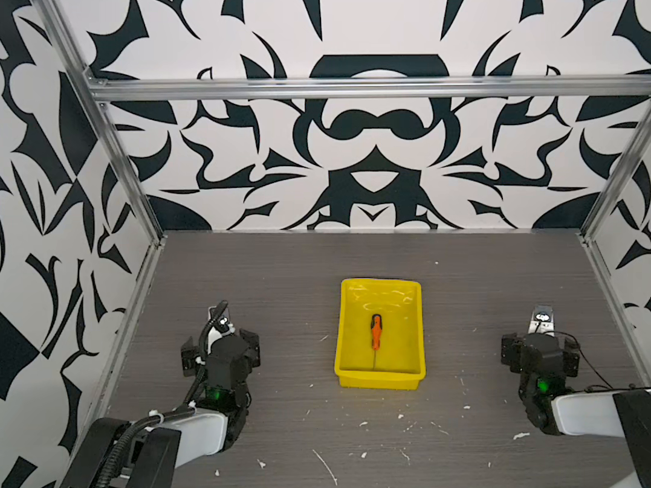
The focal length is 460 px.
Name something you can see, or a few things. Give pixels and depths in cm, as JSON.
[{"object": "orange black screwdriver", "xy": [376, 322], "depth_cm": 102.7}, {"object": "yellow plastic bin", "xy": [398, 362], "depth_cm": 99.0}]
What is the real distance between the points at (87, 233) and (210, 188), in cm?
31.6
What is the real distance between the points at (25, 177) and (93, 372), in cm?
44.5
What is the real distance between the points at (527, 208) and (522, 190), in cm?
6.0
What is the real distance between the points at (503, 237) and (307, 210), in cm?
53.9
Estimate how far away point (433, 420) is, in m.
0.908
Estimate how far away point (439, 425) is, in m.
0.901
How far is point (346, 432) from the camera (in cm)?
89.6
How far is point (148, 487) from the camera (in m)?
0.445
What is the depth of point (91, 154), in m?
1.002
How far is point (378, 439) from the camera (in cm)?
88.3
